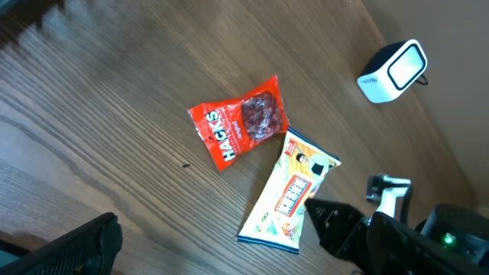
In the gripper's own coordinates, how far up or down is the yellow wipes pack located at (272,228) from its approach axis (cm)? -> 30 centimetres down.
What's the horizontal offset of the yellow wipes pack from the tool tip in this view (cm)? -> 5 centimetres to the right.
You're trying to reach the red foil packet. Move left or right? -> Left.
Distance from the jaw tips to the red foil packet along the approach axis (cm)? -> 31 centimetres.
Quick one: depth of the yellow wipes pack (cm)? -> 49 centimetres.
